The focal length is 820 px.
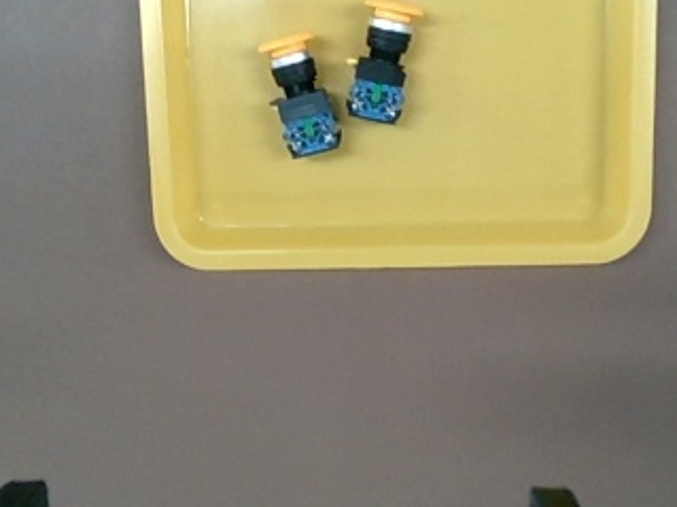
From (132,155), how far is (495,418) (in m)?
0.323

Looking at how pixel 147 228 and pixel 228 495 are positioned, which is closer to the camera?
pixel 147 228

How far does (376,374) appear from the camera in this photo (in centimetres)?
60.4

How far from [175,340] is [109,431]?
9.0 cm

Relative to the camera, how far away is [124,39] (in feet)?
1.857

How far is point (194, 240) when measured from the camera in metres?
0.573

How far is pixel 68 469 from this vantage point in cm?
63.8

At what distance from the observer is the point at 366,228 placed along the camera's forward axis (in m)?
0.582

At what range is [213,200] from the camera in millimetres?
586

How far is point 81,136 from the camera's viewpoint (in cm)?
58.3

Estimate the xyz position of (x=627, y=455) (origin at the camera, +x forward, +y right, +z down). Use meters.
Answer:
(0.603, 0.210, 0.146)

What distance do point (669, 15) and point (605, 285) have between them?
0.189 m

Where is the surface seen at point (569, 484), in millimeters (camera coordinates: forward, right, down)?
(611, 170, 170)

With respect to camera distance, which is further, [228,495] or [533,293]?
[228,495]

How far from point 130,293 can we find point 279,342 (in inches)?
4.50

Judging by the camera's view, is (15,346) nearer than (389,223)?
No

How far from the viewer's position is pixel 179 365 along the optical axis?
2.014ft

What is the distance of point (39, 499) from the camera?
0.495 feet

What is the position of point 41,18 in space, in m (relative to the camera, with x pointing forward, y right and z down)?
(0.567, -0.208, -0.165)

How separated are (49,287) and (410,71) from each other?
0.306m

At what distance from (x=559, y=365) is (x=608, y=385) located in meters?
0.038
